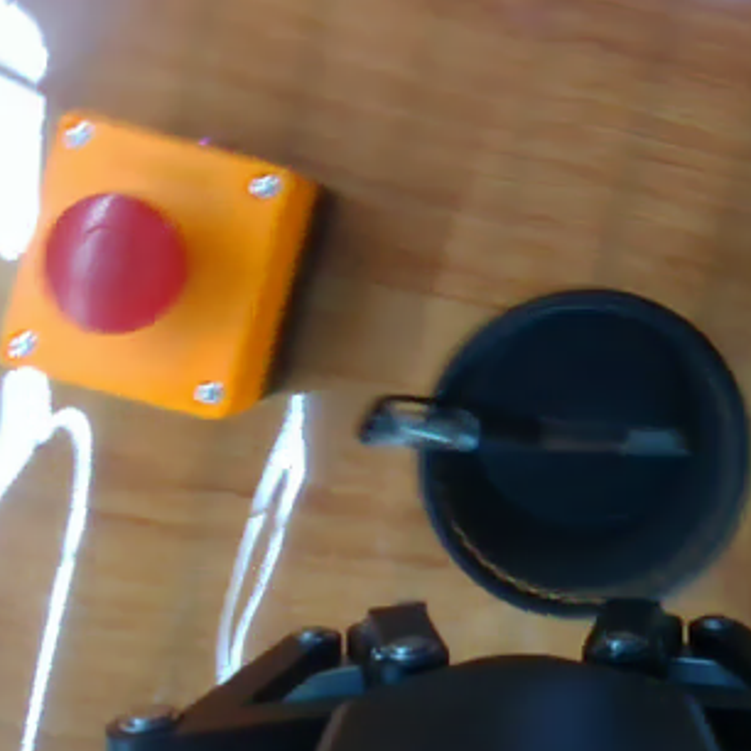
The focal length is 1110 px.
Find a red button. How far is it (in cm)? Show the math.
Position in the image: (116, 246)
Edge pixels: (45, 263), (185, 263)
Size in the image = 185 - 45 = 140 px
Real size: about 3.7 cm
Distance = focal length * real size / size in the image = 1110 * 3.7 / 140 = 29.3 cm
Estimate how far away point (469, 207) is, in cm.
38.9
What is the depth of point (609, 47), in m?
0.39
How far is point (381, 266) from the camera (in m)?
0.39
